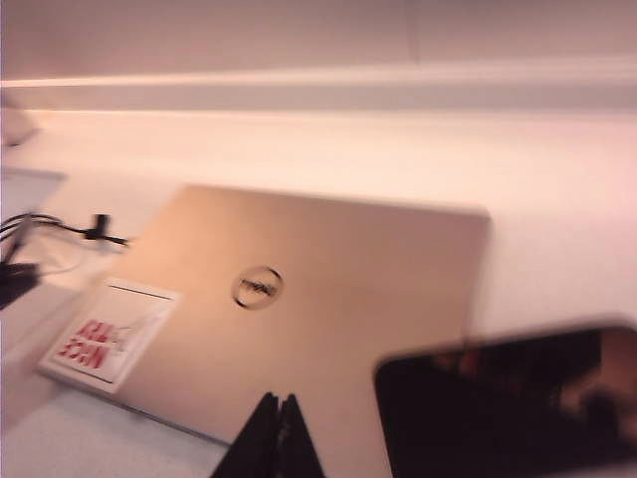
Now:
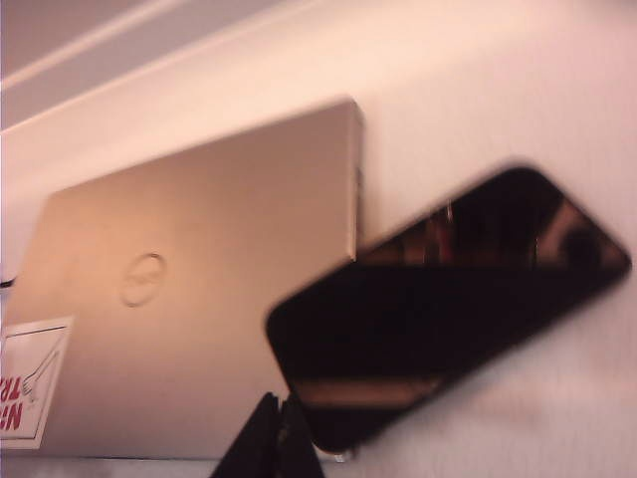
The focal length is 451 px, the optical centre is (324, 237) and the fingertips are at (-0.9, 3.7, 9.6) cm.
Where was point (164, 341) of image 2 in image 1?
[265, 347]
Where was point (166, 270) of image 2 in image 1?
[282, 289]
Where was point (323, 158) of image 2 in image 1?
[453, 255]
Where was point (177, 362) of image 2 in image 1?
[272, 370]
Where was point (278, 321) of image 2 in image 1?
[386, 374]
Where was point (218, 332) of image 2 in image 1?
[318, 359]
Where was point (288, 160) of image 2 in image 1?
[419, 244]
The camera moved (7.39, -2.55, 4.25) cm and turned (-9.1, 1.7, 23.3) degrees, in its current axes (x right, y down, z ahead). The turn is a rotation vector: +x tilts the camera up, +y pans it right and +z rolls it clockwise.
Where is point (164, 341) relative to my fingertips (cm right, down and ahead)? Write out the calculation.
Match in image 1: (265, 347)
Lens distortion: small
With the camera's turn undone = (265, 347) rotated by (9.1, -1.7, -23.3) degrees = (287, 292)
Parallax in x = 287 - 164 = 123 px
Pixels from centre = 287 - 324 = -37 px
Depth = (focal length · move right - pixels from centre · move ahead) / parallax = (451 · 7.39 - (-37) · 4.25) / 123 = (3332.89 - (-157.25)) / 123 = 3490.14 / 123 = 28.4 cm
Right of the camera = (x - centre x) · depth / focal length = (164 - 324) · 28.4 / 451 = -10.1 cm
Down from the camera = (y - centre y) · depth / focal length = (341 - 237) · 28.4 / 451 = 6.5 cm
From the fingertips = (right, down, depth) - fingertips = (-10.1, 6.5, 28.4) - (-0.9, 3.7, 9.6) = (-9.2, 2.8, 18.8) cm
Between the fingers? no
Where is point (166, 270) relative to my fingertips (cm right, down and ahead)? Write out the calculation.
Match in image 1: (282, 289)
Lens distortion: small
With the camera's turn undone = (282, 289) rotated by (9.1, -1.7, -23.3) degrees = (279, 234)
Parallax in x = 279 - 166 = 113 px
Pixels from centre = 279 - 324 = -45 px
Depth = (focal length · move right - pixels from centre · move ahead) / parallax = (451 · 7.39 - (-45) · 4.25) / 113 = (3332.89 - (-191.25)) / 113 = 3524.14 / 113 = 31.2 cm
Right of the camera = (x - centre x) · depth / focal length = (166 - 324) · 31.2 / 451 = -10.9 cm
Down from the camera = (y - centre y) · depth / focal length = (270 - 237) · 31.2 / 451 = 2.3 cm
From the fingertips = (right, down, depth) - fingertips = (-10.9, 2.3, 31.2) - (-0.9, 3.7, 9.6) = (-10.0, -1.4, 21.6) cm
Between the fingers? no
